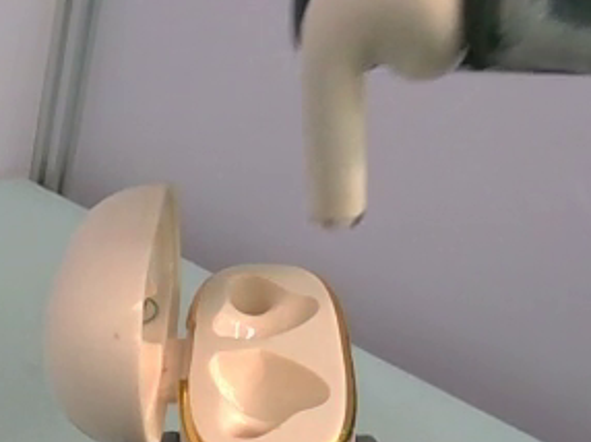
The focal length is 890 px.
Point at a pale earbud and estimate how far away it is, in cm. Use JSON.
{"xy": [385, 3], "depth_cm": 8.2}
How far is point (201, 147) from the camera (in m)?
0.84
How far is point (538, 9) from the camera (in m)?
0.09
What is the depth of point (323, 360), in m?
0.11
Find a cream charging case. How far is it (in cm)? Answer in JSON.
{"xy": [251, 370], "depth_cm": 11.0}
